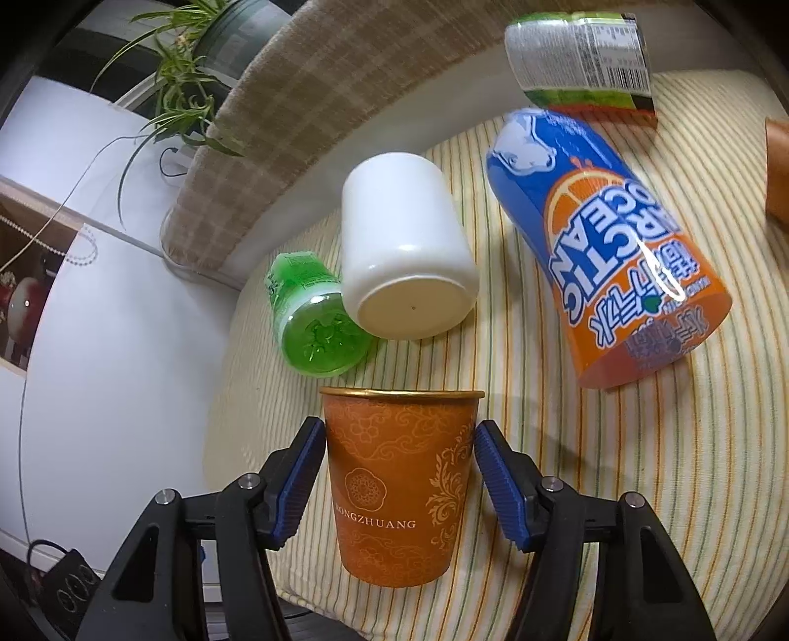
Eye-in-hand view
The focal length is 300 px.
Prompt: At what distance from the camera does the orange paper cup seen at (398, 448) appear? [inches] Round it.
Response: 4 inches

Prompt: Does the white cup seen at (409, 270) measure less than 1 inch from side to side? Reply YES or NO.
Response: NO

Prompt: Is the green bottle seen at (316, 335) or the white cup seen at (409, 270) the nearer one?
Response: the white cup

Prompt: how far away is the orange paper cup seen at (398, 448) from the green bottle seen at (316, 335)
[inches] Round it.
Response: 4 inches

